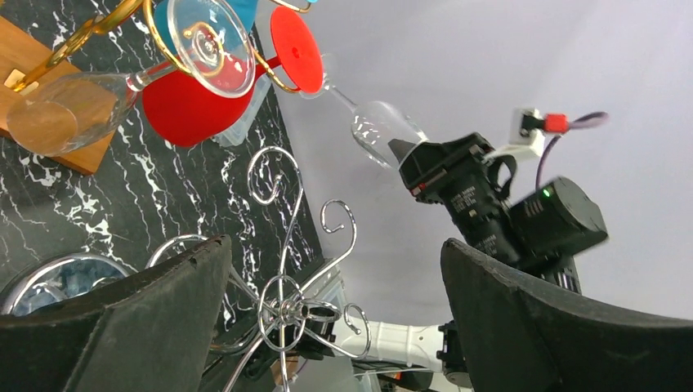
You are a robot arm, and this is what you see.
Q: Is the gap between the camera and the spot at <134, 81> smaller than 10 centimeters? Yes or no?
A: No
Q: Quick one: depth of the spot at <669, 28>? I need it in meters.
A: Roughly 0.540 meters
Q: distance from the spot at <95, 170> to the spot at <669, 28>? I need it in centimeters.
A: Roughly 86.0 centimeters
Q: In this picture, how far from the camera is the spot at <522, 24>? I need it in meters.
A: Roughly 0.636 meters
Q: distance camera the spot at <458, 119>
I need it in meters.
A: Roughly 0.720 meters
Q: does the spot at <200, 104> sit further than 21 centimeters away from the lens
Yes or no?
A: Yes
